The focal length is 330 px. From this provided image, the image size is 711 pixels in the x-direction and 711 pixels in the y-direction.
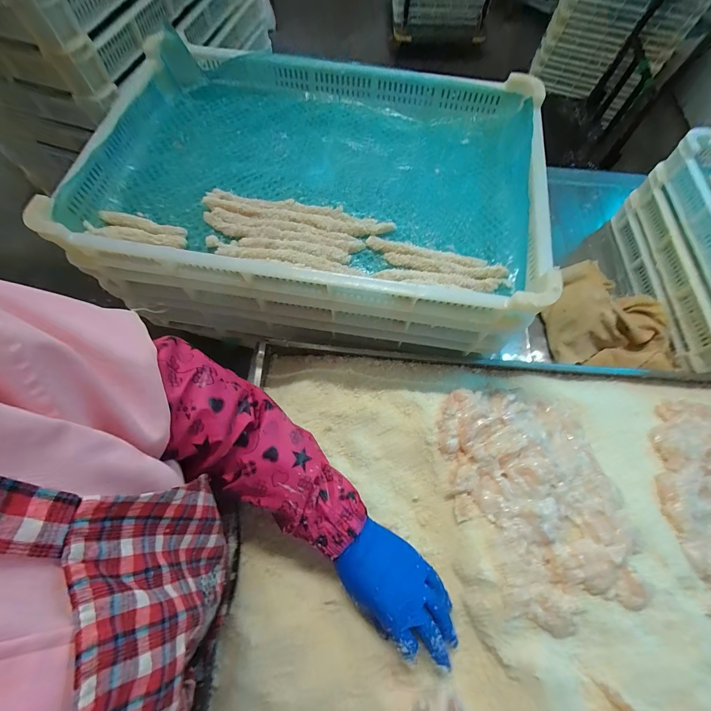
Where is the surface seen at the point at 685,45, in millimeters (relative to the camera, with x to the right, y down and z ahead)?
(1598, -1498, 1598)

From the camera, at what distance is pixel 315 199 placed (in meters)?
0.441

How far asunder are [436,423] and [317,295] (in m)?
0.219

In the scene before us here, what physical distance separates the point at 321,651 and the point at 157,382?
0.315 m

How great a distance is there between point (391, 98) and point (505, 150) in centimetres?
19.5

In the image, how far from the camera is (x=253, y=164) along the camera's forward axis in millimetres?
477

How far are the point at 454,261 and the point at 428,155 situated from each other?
197 millimetres

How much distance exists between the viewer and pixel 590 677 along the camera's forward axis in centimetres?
31.5

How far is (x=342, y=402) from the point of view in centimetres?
45.6

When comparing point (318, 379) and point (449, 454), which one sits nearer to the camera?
point (449, 454)

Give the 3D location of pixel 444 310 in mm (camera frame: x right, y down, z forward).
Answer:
(105, -53, 391)

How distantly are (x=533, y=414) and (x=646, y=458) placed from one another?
0.143 meters

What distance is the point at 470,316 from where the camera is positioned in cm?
38.9

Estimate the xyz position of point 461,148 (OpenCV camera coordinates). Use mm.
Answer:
(156, -307, 489)

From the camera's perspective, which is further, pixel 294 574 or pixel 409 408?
pixel 409 408

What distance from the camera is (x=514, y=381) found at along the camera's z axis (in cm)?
48.3

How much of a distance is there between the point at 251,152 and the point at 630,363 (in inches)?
25.84

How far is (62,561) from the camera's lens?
0.161 metres

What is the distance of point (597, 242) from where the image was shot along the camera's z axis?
0.692 m

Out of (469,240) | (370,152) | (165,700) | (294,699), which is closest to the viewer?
(165,700)

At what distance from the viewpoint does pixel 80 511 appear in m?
0.174

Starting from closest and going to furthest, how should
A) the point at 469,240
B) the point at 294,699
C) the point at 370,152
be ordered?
the point at 294,699 < the point at 469,240 < the point at 370,152

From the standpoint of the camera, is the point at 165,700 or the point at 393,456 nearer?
the point at 165,700
